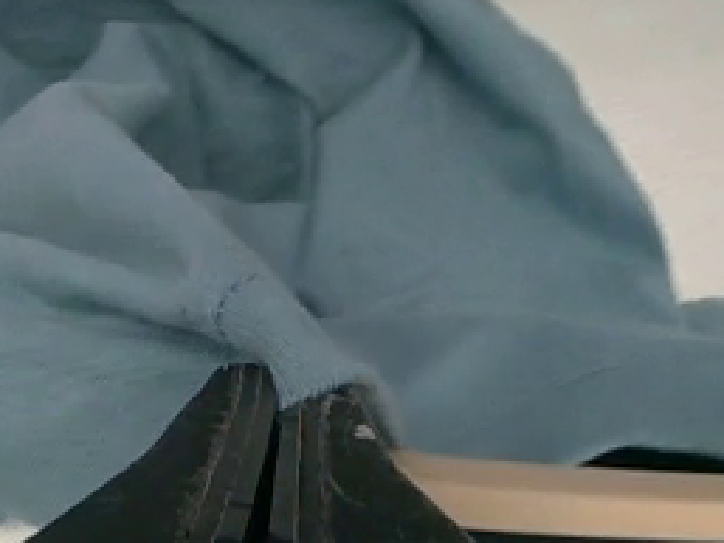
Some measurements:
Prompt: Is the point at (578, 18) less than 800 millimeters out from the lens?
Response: yes

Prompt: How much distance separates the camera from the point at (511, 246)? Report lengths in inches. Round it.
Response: 18 inches

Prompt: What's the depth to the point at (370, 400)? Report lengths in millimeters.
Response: 132 millimeters

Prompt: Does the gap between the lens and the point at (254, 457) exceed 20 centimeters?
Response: no

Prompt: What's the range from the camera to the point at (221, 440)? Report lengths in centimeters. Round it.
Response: 11 centimeters

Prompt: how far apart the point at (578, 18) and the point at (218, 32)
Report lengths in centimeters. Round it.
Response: 17 centimeters

